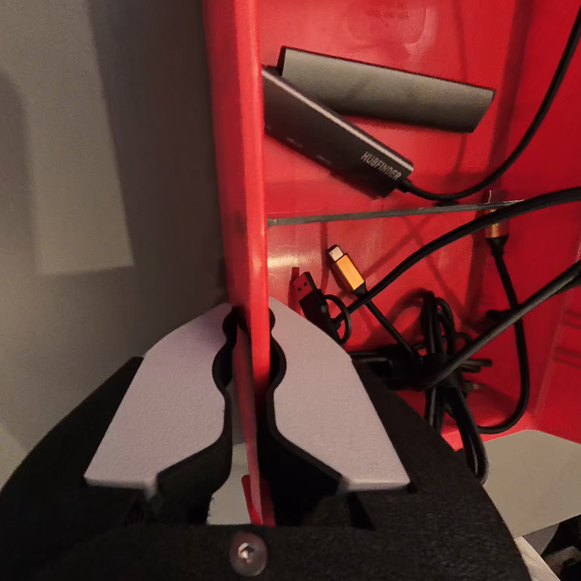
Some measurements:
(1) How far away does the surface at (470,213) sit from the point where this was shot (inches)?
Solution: About 9 inches
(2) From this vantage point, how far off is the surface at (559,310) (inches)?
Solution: About 8 inches
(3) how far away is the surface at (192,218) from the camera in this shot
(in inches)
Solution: About 7 inches
